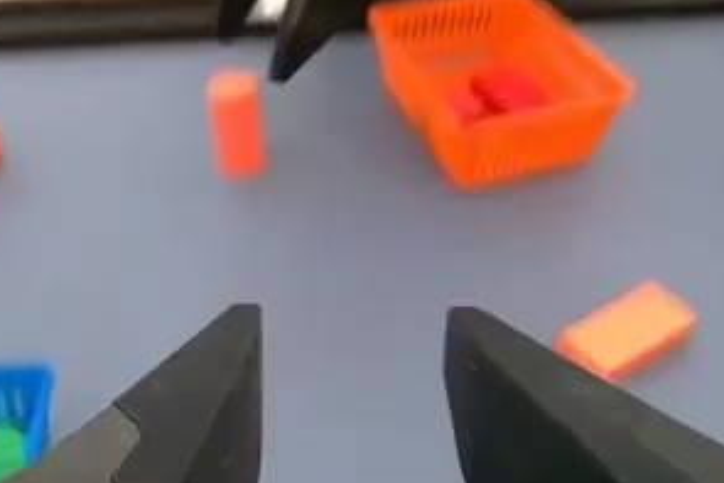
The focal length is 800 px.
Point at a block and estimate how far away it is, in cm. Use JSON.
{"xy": [634, 329], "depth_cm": 37.9}
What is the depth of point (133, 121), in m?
0.564
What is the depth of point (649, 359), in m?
0.378
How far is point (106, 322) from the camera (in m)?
0.425
